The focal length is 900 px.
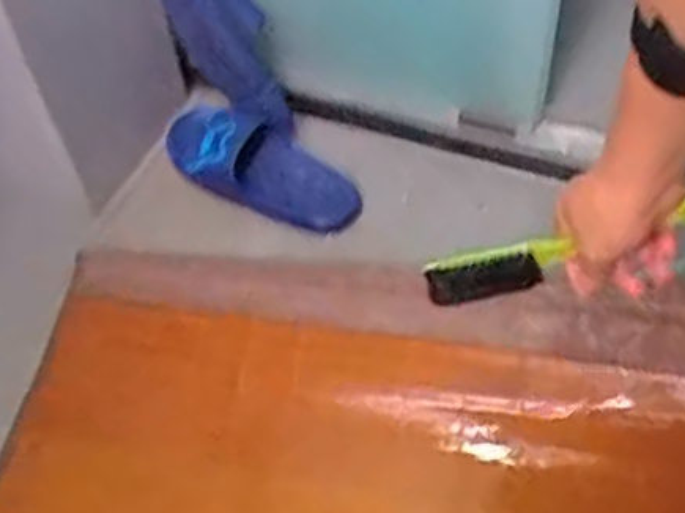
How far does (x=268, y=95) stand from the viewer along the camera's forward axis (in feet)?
3.54

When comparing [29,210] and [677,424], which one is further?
[29,210]

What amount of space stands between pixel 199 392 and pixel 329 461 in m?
0.15

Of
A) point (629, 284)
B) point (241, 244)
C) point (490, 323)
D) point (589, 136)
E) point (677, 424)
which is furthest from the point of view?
point (241, 244)

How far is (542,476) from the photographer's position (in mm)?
850

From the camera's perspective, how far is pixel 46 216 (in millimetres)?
1247

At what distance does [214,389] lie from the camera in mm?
932

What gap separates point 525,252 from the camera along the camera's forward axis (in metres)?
0.61

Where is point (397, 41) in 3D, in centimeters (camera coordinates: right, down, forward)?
(6.1, -23.6, 98.2)

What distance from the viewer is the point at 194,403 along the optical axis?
926 millimetres

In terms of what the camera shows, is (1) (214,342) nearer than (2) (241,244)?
Yes

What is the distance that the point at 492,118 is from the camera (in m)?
1.09

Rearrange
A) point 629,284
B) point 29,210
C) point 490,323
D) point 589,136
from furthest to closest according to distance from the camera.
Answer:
point 29,210 > point 589,136 > point 490,323 > point 629,284

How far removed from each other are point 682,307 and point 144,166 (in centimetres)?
71.4

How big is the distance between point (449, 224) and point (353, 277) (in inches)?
7.75

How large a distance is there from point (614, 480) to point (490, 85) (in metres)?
0.47

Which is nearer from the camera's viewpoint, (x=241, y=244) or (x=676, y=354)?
(x=676, y=354)

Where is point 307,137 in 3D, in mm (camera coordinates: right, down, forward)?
(-44, -150, 1133)

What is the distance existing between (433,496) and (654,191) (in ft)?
1.47

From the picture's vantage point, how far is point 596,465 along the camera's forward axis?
84.1 centimetres

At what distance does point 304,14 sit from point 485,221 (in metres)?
0.35

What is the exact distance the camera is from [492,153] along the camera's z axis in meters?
1.13

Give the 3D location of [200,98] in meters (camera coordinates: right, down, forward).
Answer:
(-0.187, -0.209, 1.186)
